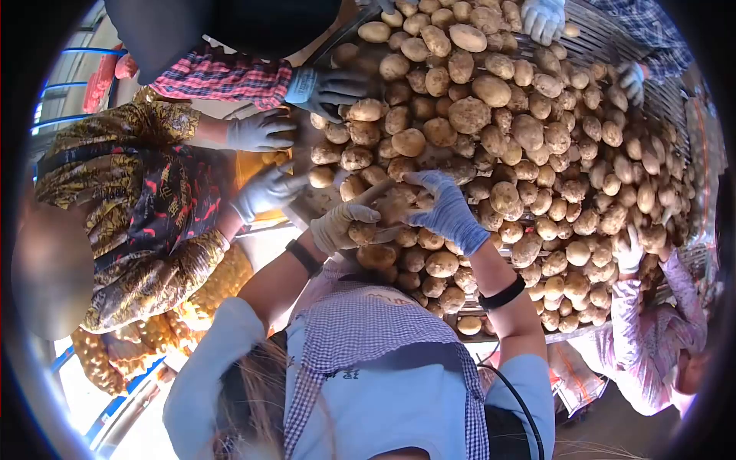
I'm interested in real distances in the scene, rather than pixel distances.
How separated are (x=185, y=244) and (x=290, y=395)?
45.9 centimetres

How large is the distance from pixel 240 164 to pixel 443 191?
0.56 m

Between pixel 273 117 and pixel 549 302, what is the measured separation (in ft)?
2.63

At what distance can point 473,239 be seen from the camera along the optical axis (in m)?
0.32

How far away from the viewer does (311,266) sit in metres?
0.38

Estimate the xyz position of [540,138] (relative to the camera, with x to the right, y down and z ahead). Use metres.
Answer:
(0.311, -0.173, 0.345)

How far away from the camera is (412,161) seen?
47.2cm

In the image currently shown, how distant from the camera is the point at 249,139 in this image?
0.44 metres

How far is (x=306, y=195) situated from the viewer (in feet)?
1.85

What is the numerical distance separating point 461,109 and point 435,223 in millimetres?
207

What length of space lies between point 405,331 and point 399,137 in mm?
327

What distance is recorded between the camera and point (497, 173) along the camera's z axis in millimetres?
427

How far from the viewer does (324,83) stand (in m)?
0.37

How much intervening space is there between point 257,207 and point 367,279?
0.956ft

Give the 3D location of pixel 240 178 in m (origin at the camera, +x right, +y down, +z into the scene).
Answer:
(-0.386, -0.143, 0.581)

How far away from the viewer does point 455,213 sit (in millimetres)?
333

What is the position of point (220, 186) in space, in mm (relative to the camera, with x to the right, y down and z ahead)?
(-522, -141, 654)

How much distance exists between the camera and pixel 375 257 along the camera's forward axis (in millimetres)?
463
